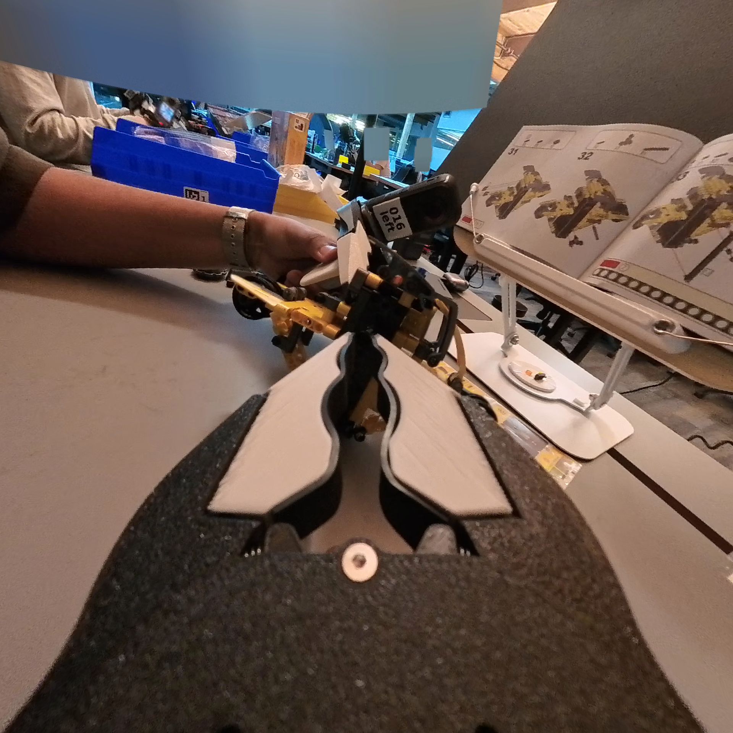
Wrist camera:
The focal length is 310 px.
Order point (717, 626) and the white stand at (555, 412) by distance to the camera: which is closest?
Point (717, 626).

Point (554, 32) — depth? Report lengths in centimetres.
36.6 cm.

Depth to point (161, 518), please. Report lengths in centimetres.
6.2 cm.

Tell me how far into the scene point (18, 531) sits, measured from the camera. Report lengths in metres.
0.141 m.

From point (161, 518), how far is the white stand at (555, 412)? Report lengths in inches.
15.5 in.

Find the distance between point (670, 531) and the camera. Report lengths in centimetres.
25.6 cm.

